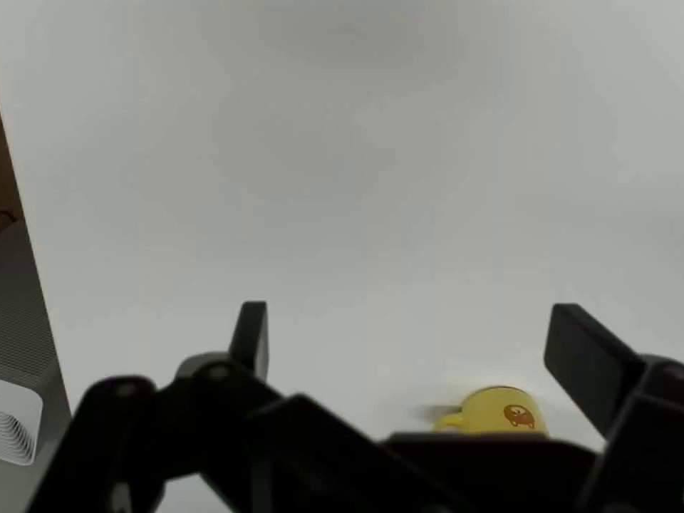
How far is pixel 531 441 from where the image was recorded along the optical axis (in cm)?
9.9

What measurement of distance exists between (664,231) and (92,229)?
1.748 ft

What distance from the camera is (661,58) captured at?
40.9 centimetres

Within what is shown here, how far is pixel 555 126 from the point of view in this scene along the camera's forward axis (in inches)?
17.21

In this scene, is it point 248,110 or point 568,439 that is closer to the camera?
point 248,110

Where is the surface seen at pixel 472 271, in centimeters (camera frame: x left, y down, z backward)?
(-12.5, 1.4, -51.1)

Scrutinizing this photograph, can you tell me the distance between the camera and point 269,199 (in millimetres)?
482

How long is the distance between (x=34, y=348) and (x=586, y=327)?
1.137 metres

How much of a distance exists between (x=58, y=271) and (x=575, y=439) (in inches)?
23.73

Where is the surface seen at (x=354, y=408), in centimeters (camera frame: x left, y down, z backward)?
(-1.4, 17.8, -61.1)

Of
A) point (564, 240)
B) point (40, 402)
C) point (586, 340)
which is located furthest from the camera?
point (40, 402)

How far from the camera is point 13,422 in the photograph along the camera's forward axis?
1038 millimetres

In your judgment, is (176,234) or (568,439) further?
(568,439)

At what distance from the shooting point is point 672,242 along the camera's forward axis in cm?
48.5

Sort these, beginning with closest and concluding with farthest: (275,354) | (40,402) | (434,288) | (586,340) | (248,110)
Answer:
(586,340)
(248,110)
(434,288)
(275,354)
(40,402)

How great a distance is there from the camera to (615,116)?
431 mm

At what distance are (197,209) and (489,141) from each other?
0.882 ft

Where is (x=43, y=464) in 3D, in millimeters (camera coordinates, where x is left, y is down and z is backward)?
(657, 457, -1112)

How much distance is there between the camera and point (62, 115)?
0.449 m

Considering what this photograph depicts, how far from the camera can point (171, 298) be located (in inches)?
21.47

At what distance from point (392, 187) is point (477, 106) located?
0.096m

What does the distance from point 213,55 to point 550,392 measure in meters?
0.481

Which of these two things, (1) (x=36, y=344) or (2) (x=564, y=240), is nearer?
(2) (x=564, y=240)
